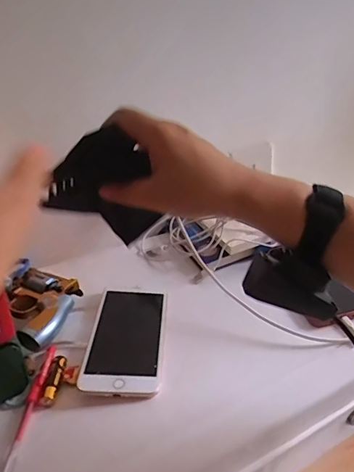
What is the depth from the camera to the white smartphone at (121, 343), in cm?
43.6
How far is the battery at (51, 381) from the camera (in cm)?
38.6
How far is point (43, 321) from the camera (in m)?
0.426
